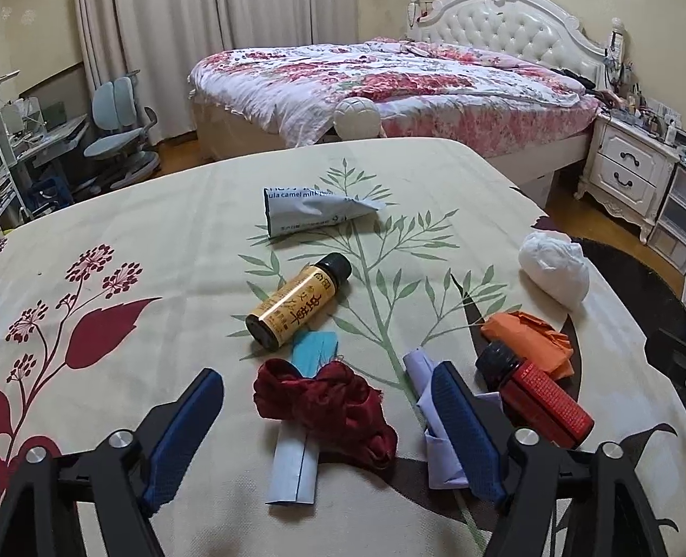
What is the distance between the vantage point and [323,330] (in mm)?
186

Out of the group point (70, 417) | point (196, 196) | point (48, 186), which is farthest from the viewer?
point (48, 186)

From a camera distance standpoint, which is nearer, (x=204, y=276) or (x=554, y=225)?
(x=204, y=276)

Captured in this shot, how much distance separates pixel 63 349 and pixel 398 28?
347.2 centimetres

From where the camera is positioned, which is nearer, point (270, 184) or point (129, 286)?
point (129, 286)

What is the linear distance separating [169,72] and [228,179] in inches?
102.32

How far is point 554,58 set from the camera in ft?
4.866

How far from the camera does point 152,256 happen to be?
24.5 cm

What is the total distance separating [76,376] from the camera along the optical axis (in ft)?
0.517

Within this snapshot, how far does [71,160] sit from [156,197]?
2584 mm

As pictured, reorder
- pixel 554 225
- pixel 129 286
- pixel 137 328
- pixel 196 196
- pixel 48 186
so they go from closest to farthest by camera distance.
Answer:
pixel 137 328 < pixel 129 286 < pixel 554 225 < pixel 196 196 < pixel 48 186

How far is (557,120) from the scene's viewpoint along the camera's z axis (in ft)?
3.426

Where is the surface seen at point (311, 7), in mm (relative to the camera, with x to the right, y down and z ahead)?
(-243, -2482, 2273)

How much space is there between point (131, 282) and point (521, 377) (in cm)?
26.7

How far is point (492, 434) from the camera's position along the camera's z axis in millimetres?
76

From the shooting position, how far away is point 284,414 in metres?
0.128

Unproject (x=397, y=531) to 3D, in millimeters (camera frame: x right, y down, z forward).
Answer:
(24, 103, 106)

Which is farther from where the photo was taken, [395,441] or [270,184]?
[270,184]

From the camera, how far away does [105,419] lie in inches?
5.43

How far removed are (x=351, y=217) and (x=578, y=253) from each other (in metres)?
0.170

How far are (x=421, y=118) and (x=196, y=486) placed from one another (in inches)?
30.70

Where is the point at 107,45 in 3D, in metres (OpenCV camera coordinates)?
(-1.749, -1.810, 1.565)

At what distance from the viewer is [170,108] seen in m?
2.221
